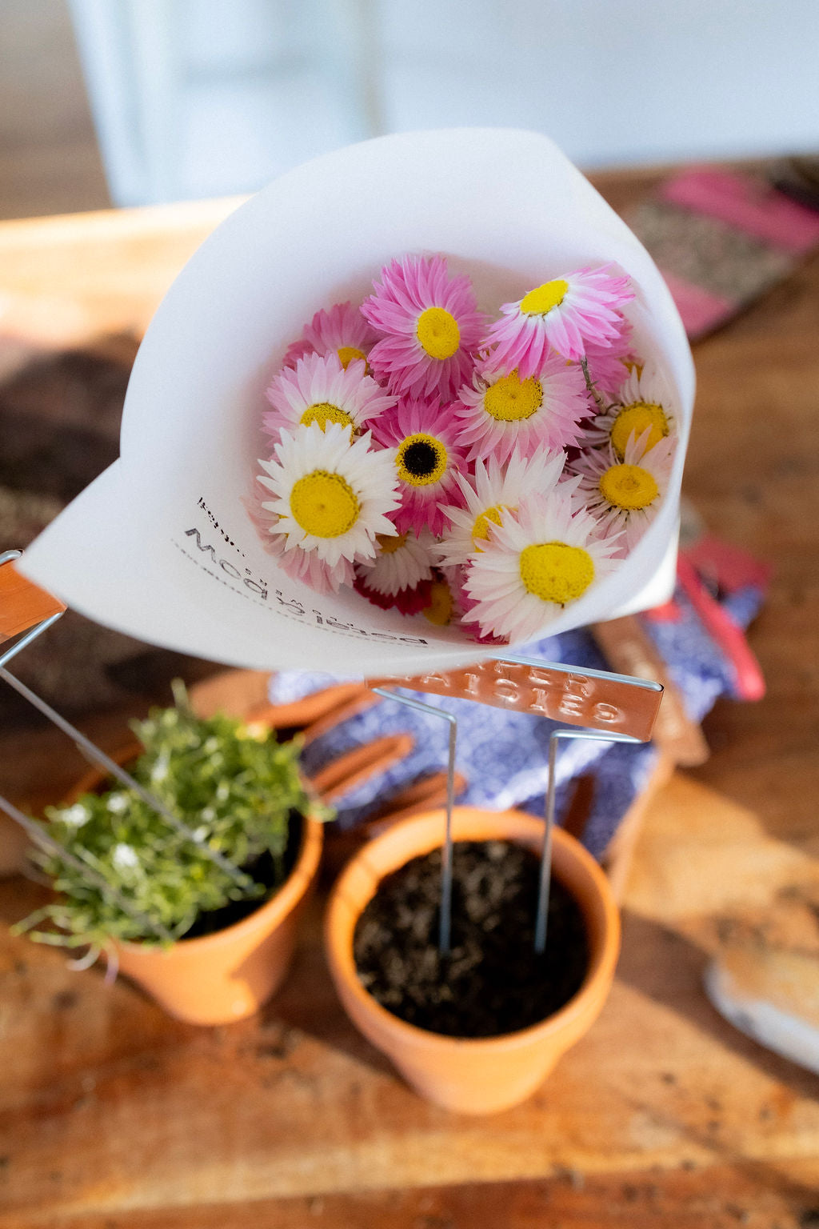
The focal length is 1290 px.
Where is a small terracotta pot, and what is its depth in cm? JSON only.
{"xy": [473, 1057], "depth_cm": 47.8}
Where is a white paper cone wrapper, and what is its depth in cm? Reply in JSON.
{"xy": [236, 346], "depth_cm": 35.6}
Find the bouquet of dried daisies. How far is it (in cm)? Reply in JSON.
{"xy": [465, 446], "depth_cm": 35.2}
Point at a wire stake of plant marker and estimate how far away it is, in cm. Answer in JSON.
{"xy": [539, 702], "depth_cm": 37.7}
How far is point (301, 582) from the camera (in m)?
0.358
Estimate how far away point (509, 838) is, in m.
0.556
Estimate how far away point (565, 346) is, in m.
0.332
